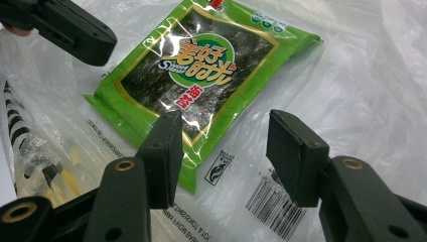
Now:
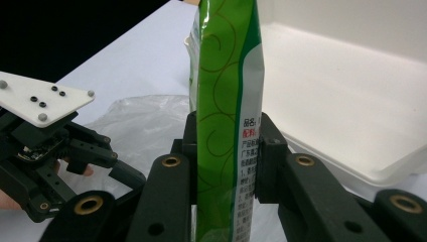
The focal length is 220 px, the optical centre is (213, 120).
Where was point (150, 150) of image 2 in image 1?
[143, 11]
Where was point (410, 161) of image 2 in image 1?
out of view
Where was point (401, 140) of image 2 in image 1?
out of view
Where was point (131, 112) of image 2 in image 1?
out of view
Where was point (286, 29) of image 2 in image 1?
out of view
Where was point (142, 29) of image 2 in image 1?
out of view
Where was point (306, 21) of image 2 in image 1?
out of view
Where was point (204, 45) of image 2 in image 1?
moved
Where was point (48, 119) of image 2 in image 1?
out of view
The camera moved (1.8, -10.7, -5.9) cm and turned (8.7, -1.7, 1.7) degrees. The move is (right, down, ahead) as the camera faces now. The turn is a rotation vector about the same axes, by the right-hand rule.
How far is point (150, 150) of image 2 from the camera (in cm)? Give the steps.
Same point in image 1: (143, 11)
Lens distortion: small
Without the rotation = (143, 11) rotated by (-8.7, 1.7, -1.7) degrees = (152, 53)
Disparity in y = 53 - 150 = -97 px
Pixels from centre = 53 - 120 = -67 px
Depth = (focal length · move down - pixels from centre · move ahead) / disparity = (220 · (-10.7) - (-67) · (-5.9)) / (-97) = (-2354 - 395.3) / (-97) = -2749.3 / (-97) = 28.3 cm
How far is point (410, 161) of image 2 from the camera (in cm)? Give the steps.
Same point in image 1: out of view, so can't triangulate
Estimated depth ≈ 21.8 cm
